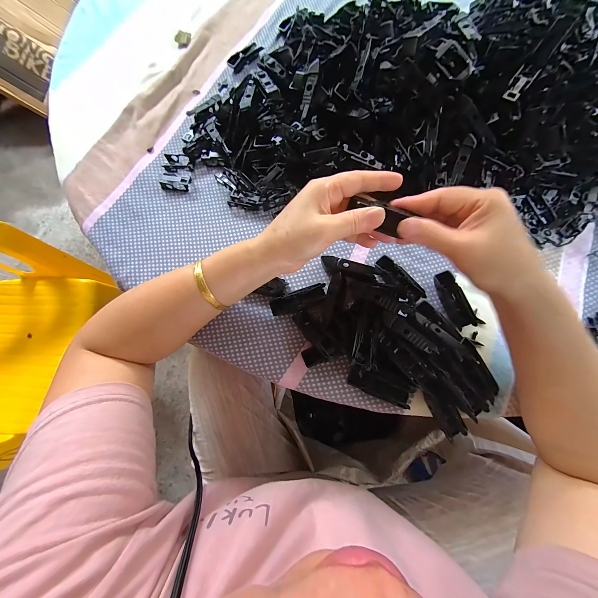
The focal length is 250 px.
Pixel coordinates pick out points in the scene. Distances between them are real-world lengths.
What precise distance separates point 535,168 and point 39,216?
1.957 metres

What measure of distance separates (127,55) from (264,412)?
0.719 meters

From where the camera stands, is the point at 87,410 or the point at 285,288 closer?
the point at 87,410

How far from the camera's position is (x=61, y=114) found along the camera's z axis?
402 mm

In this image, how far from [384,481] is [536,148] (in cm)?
50.8

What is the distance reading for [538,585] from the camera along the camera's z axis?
172mm

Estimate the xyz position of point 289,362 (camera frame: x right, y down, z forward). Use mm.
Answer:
(-10, 69, 278)

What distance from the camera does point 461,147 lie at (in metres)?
0.297

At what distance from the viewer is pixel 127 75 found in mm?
499

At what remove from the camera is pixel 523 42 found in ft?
0.915

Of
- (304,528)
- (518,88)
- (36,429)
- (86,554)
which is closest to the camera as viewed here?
(86,554)

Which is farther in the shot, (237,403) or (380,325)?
(237,403)

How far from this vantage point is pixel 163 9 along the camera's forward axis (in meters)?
0.502

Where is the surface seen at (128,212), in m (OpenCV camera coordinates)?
(-0.225, -0.114, 0.335)

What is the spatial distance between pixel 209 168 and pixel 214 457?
1.400 ft

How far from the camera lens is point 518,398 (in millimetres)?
254

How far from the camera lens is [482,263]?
19.5 cm

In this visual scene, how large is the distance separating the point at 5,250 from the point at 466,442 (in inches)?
43.36

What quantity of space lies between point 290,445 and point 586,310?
44.9 cm

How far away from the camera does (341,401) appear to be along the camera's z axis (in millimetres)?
268

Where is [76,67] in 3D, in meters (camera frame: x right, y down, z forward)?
(-0.383, -0.398, 0.437)

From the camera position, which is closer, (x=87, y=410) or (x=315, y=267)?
(x=87, y=410)

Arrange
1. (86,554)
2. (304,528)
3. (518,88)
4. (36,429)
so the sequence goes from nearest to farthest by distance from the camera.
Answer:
(86,554), (36,429), (304,528), (518,88)
